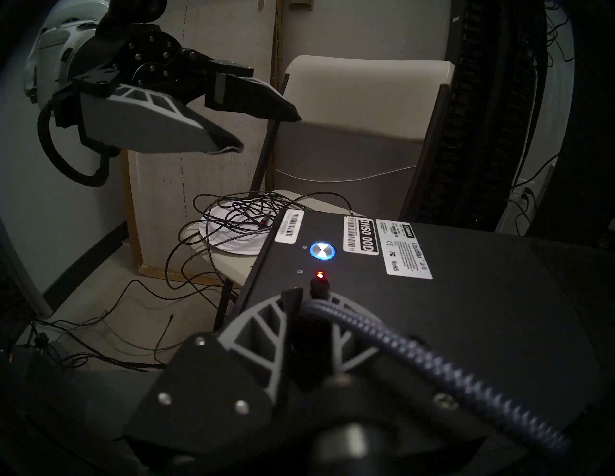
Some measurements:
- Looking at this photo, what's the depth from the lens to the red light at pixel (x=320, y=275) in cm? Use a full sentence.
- The red light at pixel (x=320, y=275) has a depth from the camera of 14.4 centimetres.
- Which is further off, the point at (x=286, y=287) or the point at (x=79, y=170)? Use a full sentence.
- Between the point at (x=286, y=287) and the point at (x=79, y=170), the one lying at greater depth is the point at (x=79, y=170).
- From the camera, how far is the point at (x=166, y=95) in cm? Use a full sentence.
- The z-distance from the camera to the point at (x=166, y=95) is 10.5 centimetres.
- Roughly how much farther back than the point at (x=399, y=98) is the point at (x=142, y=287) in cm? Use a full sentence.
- The front-to-back separation from the point at (x=399, y=98) back to the point at (x=142, y=287) is 42.8 centimetres.
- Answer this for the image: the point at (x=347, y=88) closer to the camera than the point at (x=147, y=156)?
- yes
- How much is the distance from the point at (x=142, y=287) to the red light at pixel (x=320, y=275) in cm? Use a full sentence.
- From the point at (x=142, y=287) to the red light at pixel (x=320, y=275) it is 113.3 centimetres.
